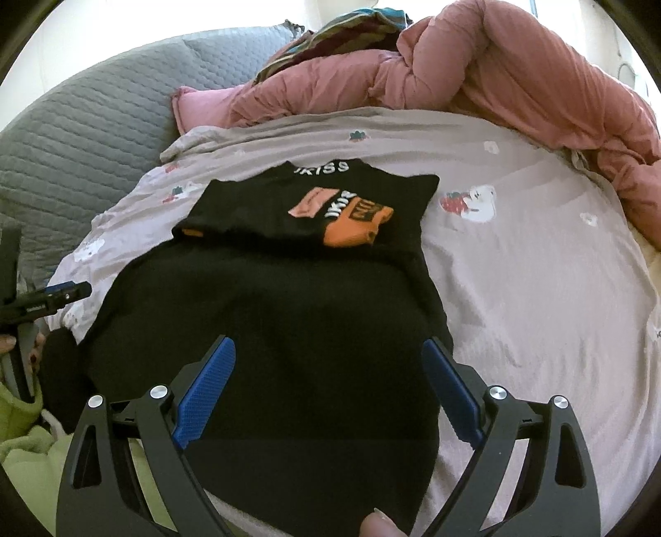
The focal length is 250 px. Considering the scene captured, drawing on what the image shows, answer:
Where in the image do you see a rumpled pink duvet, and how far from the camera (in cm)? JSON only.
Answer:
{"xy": [474, 83], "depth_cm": 40.7}

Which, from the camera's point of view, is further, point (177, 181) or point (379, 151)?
point (177, 181)

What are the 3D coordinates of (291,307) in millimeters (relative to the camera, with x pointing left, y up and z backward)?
(28, -27, -191)

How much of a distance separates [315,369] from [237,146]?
25.41 inches

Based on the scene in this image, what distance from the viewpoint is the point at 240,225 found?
0.951ft

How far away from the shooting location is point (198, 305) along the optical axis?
22.8cm

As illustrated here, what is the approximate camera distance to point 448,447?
11.8cm

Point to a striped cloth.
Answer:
(342,29)

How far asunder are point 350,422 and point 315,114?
668mm

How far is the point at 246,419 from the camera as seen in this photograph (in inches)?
5.76

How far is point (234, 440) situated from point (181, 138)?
2.890 feet

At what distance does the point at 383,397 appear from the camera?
137mm

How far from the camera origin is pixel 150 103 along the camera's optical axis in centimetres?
61.7

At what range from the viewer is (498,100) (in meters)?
0.38

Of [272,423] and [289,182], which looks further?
[289,182]

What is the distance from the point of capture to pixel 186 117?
705 millimetres

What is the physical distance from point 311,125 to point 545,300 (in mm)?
613

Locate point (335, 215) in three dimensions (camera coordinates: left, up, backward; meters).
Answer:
(-0.009, 0.066, -0.291)

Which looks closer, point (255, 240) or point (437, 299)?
point (437, 299)
